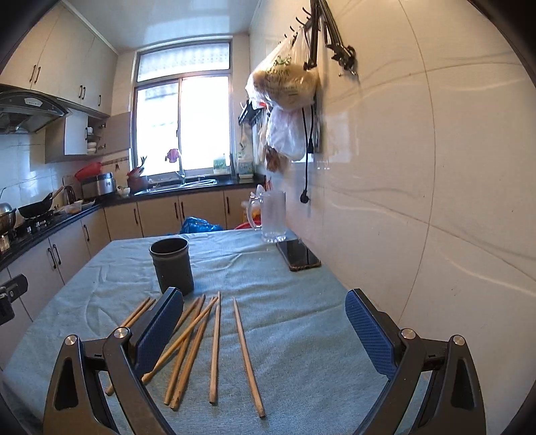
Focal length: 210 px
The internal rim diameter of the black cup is 72 millimeters.
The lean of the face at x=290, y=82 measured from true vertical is 5 deg.
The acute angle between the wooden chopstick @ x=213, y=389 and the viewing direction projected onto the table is 7 deg.
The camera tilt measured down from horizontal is 15 deg.
